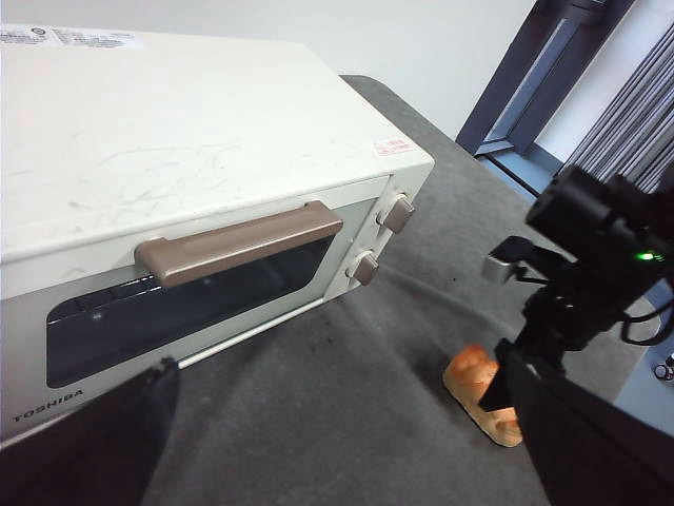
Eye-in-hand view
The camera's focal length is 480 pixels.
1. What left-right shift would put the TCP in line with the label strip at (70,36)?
Lining my fingers up with the label strip at (70,36) takes a sideways move of 19.8cm left.
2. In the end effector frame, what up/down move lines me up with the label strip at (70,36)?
In the wrist camera image, the vertical offset of the label strip at (70,36) from the gripper's pointing line is 9.7cm up.
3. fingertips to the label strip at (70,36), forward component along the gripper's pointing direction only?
Along where the gripper points, the separation between its tips and the label strip at (70,36) is 27.2cm.
